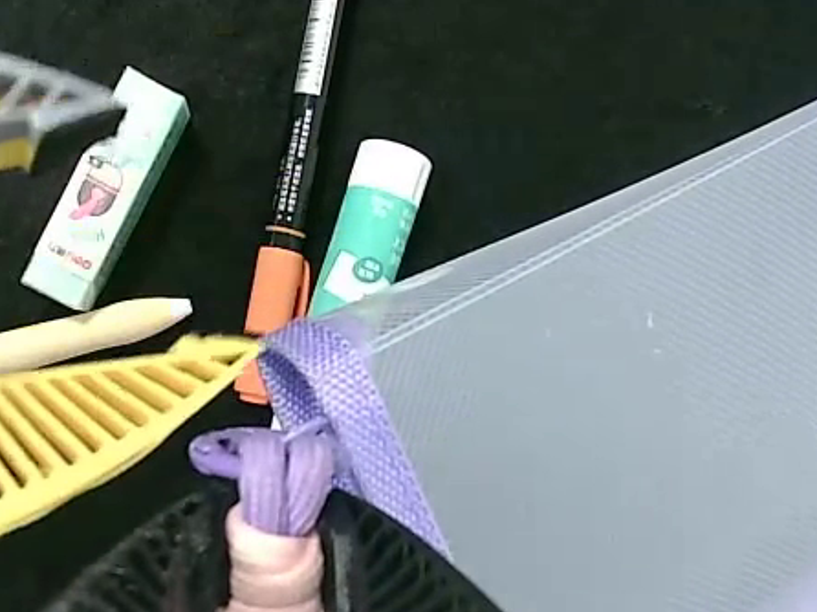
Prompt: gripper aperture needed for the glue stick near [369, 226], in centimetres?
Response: 1.9 cm

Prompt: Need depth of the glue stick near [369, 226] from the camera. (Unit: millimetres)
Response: 213 mm

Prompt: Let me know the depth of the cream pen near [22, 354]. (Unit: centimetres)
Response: 21.5 cm

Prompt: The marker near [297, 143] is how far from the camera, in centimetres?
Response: 22.0 cm

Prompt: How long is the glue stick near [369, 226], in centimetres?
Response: 4.2 cm

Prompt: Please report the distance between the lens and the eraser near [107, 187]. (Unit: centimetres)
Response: 21.1 cm

